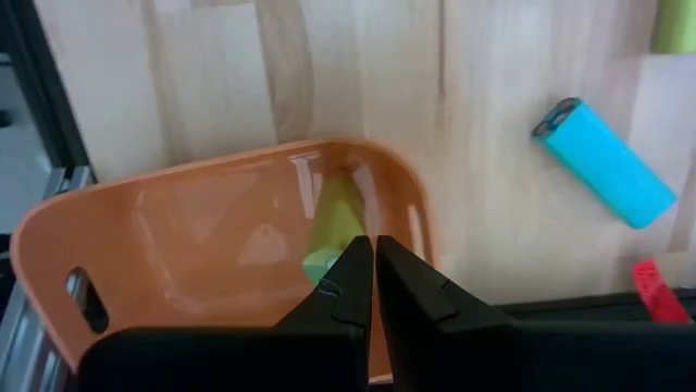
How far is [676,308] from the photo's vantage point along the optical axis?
18.9 cm

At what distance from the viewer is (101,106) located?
17.1 cm

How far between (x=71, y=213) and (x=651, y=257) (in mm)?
294

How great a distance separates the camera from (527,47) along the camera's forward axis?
6.39 inches

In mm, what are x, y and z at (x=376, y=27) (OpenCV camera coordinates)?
(14, -75, 160)

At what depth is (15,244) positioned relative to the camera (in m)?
0.129

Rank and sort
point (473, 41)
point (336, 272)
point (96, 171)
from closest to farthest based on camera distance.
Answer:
point (336, 272) → point (473, 41) → point (96, 171)

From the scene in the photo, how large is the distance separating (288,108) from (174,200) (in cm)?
7.7

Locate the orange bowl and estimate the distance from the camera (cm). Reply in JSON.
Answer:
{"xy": [174, 250], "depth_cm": 19.3}

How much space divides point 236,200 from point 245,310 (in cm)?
6.6

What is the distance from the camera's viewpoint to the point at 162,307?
0.639ft

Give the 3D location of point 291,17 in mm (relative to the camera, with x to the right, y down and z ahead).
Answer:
(-24, -79, 158)

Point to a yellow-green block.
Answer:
(334, 218)

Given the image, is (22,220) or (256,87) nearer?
(22,220)

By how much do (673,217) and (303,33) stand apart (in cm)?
21.8

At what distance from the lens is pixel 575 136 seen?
0.163 metres

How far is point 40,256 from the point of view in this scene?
0.138m

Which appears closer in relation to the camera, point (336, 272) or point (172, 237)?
point (336, 272)

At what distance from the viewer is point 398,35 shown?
0.527 ft
